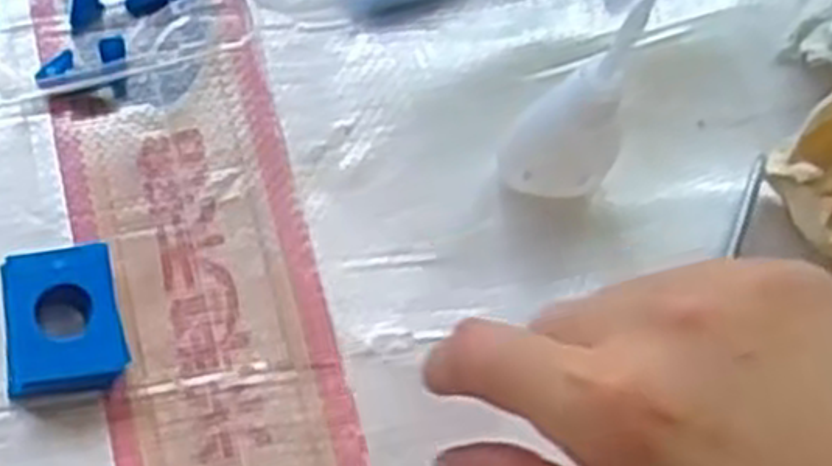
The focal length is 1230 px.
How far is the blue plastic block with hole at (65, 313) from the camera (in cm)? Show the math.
Endpoints: (51, 250), (71, 395)
Physical span ~ 4.5 cm
Span in the image = sqrt((71 - 51)**2 + (395 - 250)**2) = 146 px
Distance = focal length * physical span / span in the image = 1230 * 4.5 / 146 = 37.9 cm
